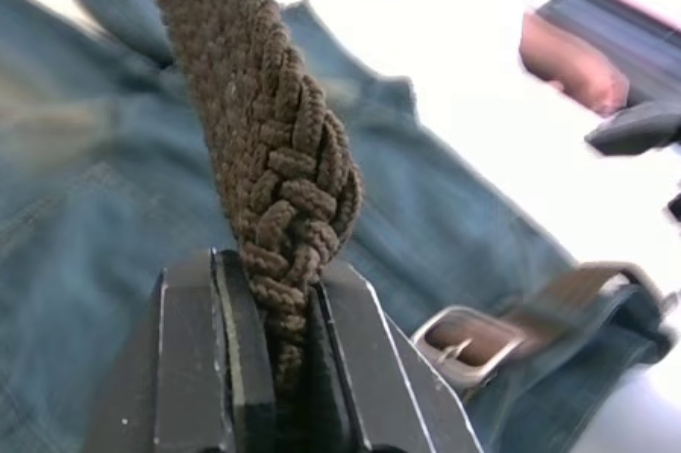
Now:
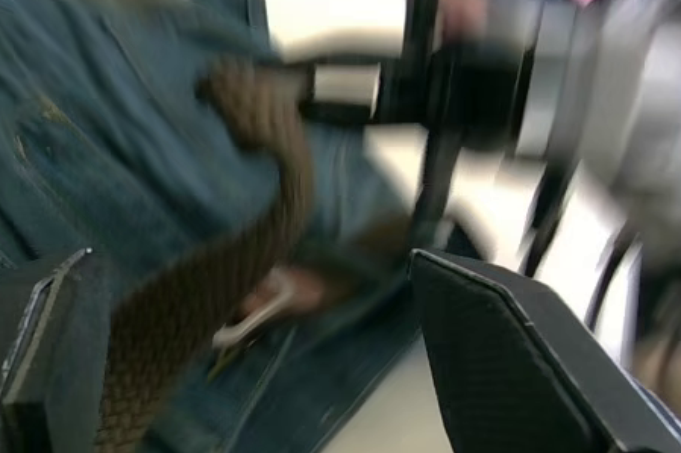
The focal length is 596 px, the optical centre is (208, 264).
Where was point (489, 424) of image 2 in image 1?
on the gripper
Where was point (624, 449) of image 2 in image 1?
on the gripper
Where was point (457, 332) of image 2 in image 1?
on the gripper
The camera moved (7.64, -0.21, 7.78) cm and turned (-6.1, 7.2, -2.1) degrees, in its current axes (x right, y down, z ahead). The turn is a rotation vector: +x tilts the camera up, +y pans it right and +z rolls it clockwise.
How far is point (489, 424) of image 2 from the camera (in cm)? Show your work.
Match in image 1: it moves with the camera, so can't triangulate
Depth by eye ≈ 7.4 cm
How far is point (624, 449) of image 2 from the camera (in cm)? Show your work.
Match in image 1: it moves with the camera, so can't triangulate
Depth by eye ≈ 5.5 cm
